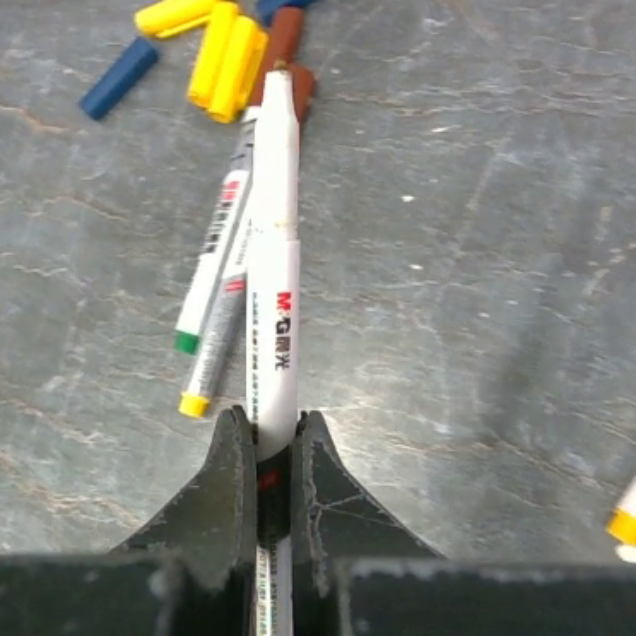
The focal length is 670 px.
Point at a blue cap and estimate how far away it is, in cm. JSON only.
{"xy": [137, 60], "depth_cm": 28.7}
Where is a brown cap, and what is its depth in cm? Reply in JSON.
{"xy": [284, 35], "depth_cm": 25.9}
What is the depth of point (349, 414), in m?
0.235
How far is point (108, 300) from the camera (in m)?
0.282
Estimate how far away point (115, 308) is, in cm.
28.0
